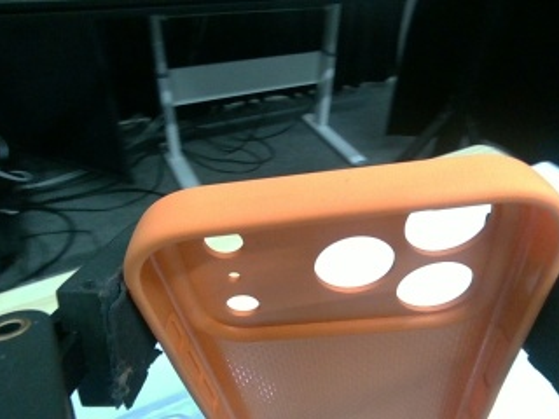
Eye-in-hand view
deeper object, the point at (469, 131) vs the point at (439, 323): The point at (469, 131).
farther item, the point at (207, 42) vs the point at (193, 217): The point at (207, 42).
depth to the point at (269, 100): 215 centimetres.
